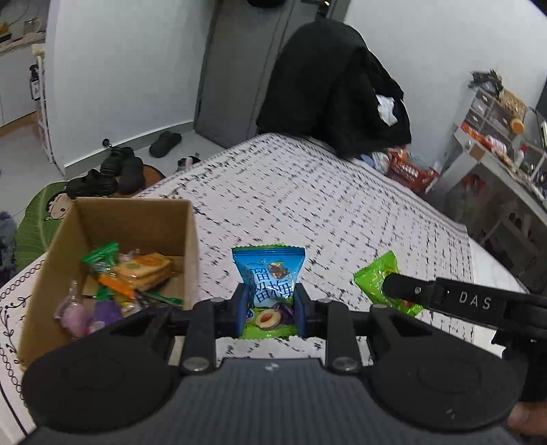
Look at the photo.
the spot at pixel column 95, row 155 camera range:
106 centimetres
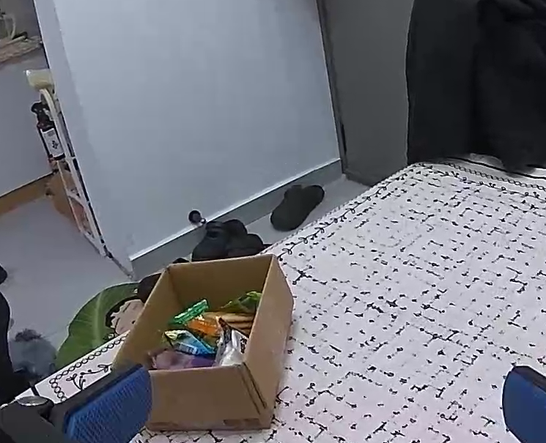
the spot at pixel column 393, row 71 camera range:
174 centimetres
